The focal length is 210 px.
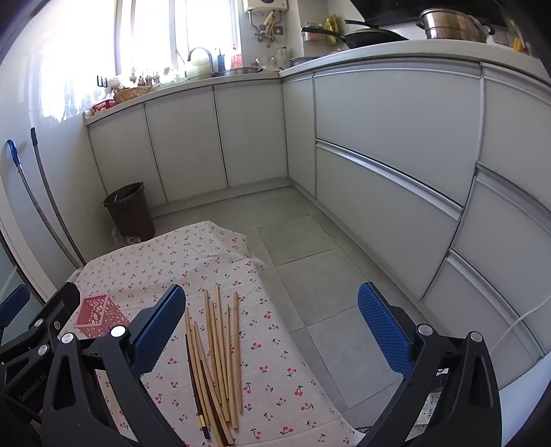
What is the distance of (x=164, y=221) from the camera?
1211 mm

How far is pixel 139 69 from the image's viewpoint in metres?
1.115

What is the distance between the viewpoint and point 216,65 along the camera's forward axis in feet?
3.947

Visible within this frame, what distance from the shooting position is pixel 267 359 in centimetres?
28.9

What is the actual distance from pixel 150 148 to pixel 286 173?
87.7 centimetres

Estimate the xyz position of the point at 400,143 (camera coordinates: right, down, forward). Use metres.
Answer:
(0.347, -0.226, 0.465)

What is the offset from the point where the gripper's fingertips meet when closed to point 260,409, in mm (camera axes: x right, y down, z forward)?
(-17, 220, 88)

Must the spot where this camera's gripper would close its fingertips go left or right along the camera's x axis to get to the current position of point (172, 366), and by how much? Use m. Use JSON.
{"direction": "left", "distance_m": 0.170}

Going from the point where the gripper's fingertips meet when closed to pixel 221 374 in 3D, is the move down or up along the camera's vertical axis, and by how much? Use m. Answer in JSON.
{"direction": "down", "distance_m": 0.191}

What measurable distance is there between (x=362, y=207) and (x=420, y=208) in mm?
278

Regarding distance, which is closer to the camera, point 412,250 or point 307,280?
point 412,250

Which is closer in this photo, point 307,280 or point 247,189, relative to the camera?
point 307,280

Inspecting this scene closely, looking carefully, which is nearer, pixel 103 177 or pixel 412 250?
pixel 412 250

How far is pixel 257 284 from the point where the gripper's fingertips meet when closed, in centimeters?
31.5

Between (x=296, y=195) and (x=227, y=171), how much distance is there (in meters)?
0.463

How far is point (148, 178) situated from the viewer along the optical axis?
109.9cm

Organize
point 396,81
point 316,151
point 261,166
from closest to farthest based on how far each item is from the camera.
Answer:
point 396,81 < point 316,151 < point 261,166

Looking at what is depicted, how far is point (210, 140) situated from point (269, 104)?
0.401 metres

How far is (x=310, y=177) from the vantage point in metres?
1.084

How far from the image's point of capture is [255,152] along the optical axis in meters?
1.243

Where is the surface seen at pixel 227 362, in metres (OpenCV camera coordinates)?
(-0.070, 0.214, 0.281)

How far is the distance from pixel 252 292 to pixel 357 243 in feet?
2.068

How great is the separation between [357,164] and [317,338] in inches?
23.16

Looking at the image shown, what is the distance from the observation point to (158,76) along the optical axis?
1203 millimetres

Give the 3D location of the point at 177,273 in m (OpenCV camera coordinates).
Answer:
(-0.219, 0.108, 0.453)

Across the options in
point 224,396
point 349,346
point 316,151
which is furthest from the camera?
point 316,151

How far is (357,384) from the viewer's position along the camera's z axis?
41.9cm
